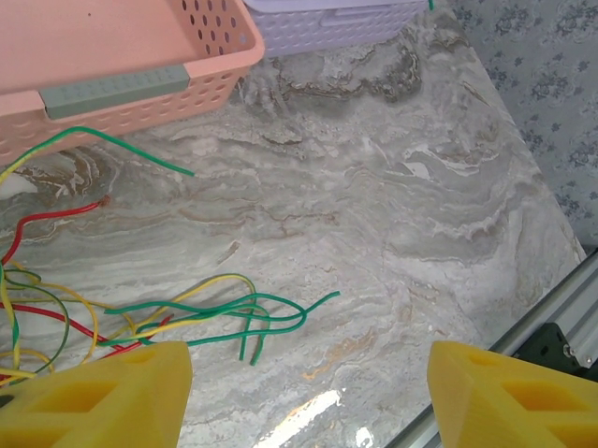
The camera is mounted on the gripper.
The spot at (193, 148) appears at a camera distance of 0.302 m.
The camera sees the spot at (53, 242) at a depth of 0.241 m.
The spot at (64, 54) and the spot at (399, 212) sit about 0.320 m from each other.
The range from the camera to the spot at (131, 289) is 0.253 m.
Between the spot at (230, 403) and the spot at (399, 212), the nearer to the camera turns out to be the spot at (230, 403).
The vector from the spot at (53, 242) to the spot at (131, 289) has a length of 0.058 m.
